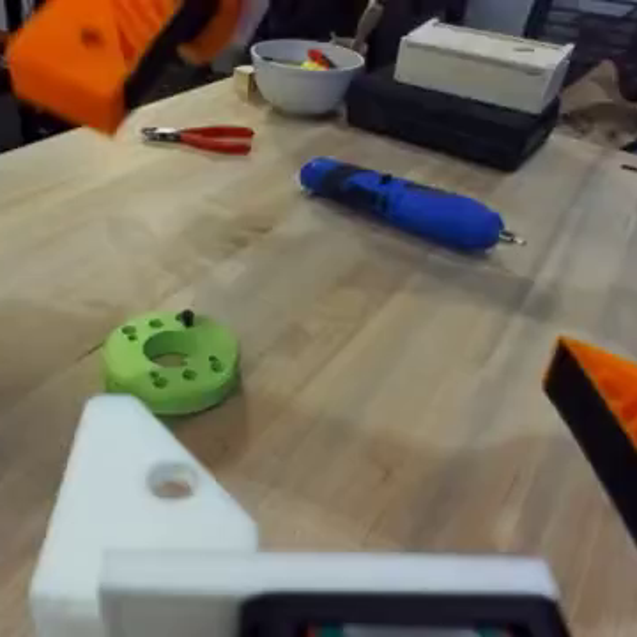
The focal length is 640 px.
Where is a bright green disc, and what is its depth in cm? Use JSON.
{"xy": [184, 342], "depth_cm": 43.3}
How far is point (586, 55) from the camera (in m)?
1.25
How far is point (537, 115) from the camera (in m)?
0.76
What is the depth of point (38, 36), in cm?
21.0
